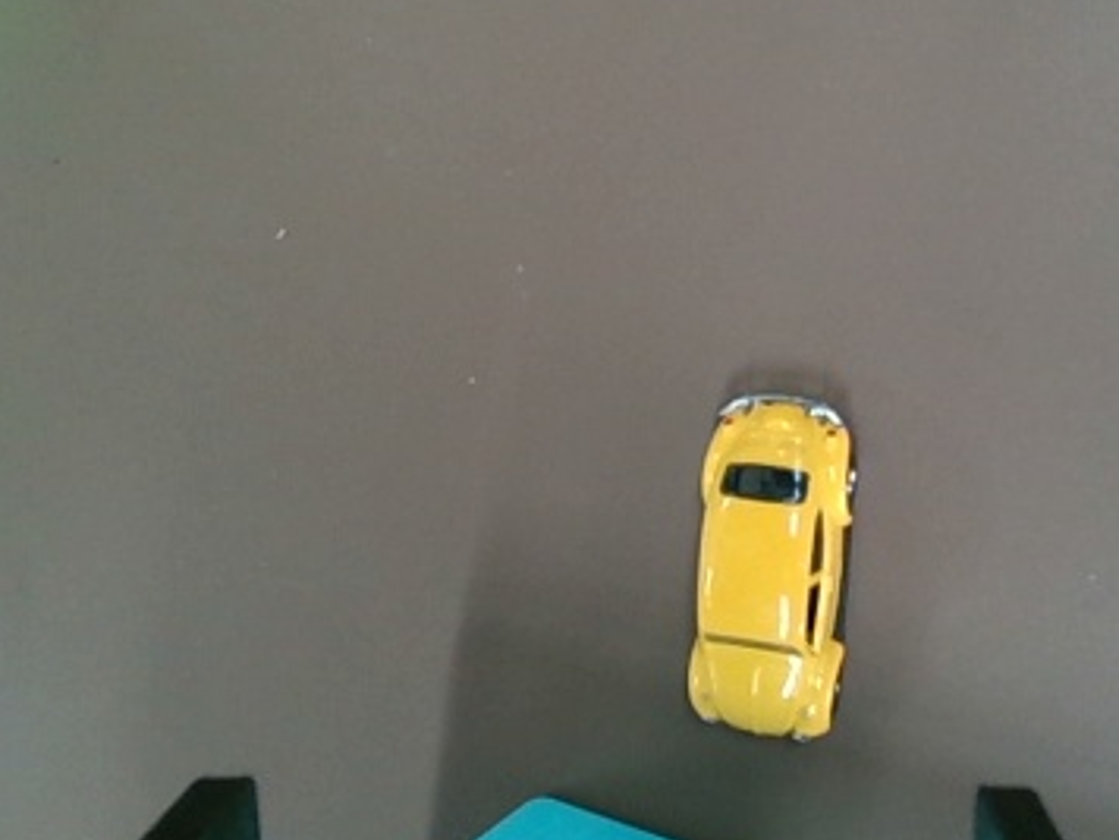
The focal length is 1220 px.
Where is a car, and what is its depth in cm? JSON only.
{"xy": [774, 564], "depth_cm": 36.1}
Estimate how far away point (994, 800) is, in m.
0.141
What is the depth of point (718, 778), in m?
0.411
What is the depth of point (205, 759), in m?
0.472
